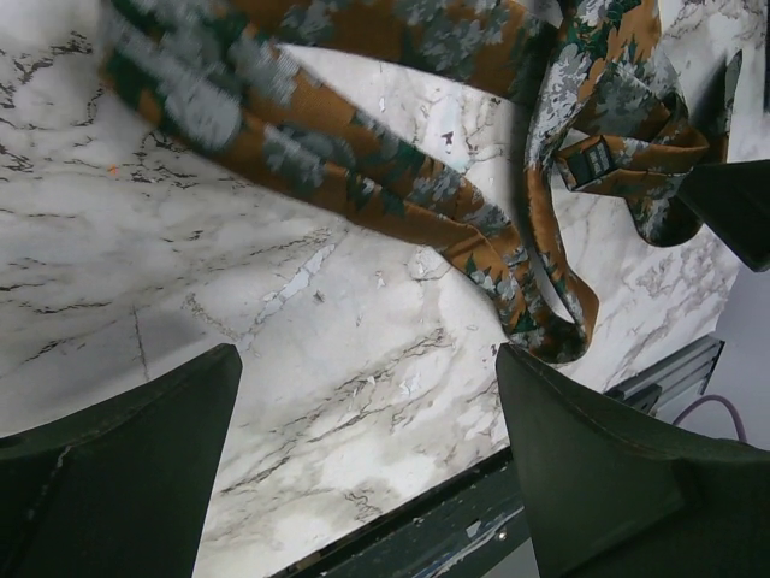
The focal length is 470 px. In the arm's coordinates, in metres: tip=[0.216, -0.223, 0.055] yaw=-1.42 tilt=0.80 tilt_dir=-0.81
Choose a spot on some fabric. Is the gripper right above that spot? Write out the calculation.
Fabric: pixel (205, 69)
Where the gripper would land: (296, 306)
Gap right in the picture ≈ -0.023 m
Gap up in the picture ≈ 0.081 m
Picture right, in the arm's axes = (cos(yaw), sin(yaw)) = (cos(-1.42), sin(-1.42)) = (0.150, -0.989)
Picture up, in the arm's axes = (-sin(yaw), cos(yaw)) = (0.989, 0.150)
Move = gap right × picture right + gap up × picture up = -0.023 × (0.150, -0.989) + 0.081 × (0.989, 0.150) = (0.077, 0.035) m
Target = tip + move = (0.216, -0.223) + (0.077, 0.035) = (0.293, -0.188) m
Length of the move = √(0.077² + 0.035²) = 0.085 m
Lined up (within 0.02 m)? 0.085 ≥ 0.02, so no
